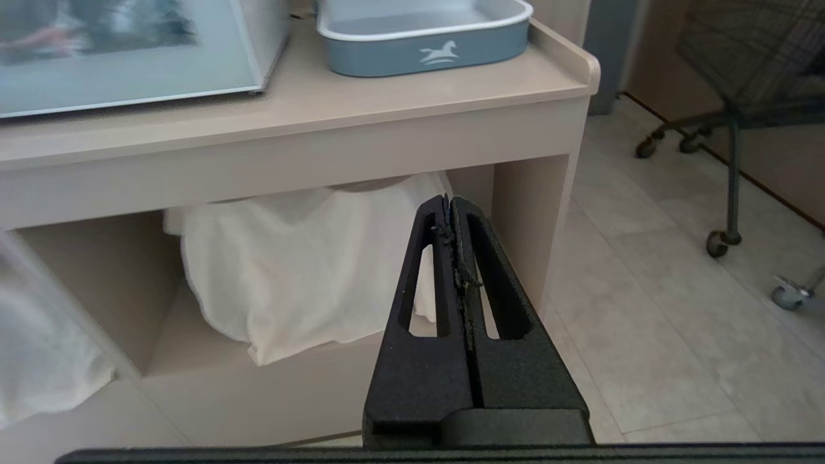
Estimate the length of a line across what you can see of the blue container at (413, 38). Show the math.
True size ≈ 31.1 cm
Edges: (325, 38), (527, 38)
Size in the image = 527 − 325 = 202 px
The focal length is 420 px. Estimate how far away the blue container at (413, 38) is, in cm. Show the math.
Distance = focal length × true size / size in the image = 420 × 31.1 / 202 = 64.7 cm
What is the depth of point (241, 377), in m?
0.86
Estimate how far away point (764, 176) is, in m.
1.73
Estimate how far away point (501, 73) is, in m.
0.61
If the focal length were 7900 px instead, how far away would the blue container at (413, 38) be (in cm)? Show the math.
Distance = focal length × true size / size in the image = 7900 × 31.1 / 202 = 1216.3 cm
